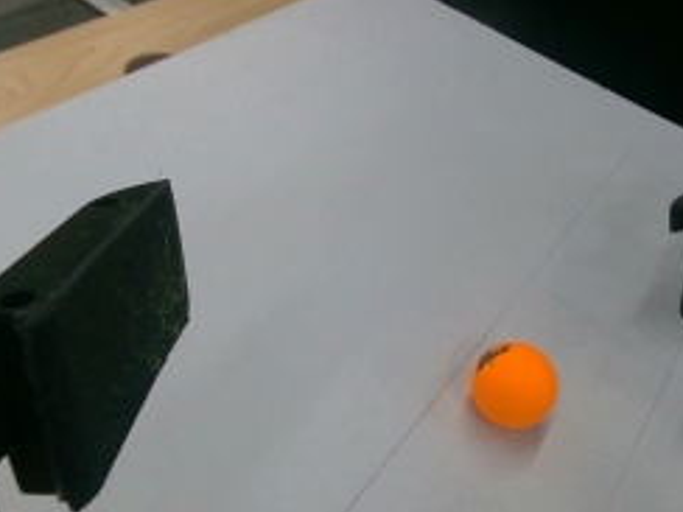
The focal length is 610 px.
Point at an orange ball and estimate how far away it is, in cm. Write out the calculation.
Location: (513, 384)
Edges: (474, 384), (558, 384)
Span in the image = 558 - 474 = 84 px
Physical span ≈ 3.8 cm
Distance from the camera = focal length × physical span / span in the image = 610 × 3.8 / 84 = 27.6 cm
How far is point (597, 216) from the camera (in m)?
0.41
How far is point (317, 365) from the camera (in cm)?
29.6
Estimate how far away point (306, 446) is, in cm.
26.9
